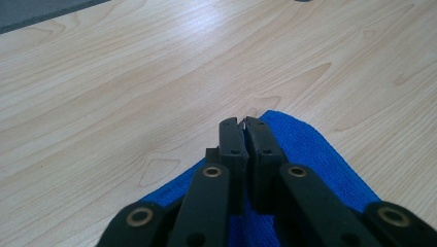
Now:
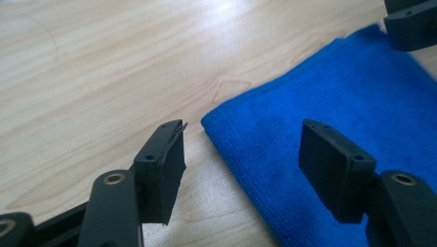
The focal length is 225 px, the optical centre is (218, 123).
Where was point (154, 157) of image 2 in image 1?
on the gripper
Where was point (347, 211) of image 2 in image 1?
on the gripper
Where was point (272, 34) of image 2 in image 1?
[208, 101]
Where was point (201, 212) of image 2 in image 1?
out of view
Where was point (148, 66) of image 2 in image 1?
[75, 143]
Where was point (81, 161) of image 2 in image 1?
out of view
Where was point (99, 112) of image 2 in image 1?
[13, 203]
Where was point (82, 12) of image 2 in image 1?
[7, 76]
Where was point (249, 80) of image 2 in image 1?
[179, 157]
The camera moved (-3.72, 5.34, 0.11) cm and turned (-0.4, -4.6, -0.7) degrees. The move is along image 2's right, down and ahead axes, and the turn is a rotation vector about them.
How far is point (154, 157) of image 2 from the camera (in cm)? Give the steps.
Same point in image 1: it moves with the camera, so can't triangulate
Depth ≈ 6.8 cm
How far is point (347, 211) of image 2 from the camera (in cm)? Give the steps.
Same point in image 1: it moves with the camera, so can't triangulate
Depth ≈ 7.1 cm
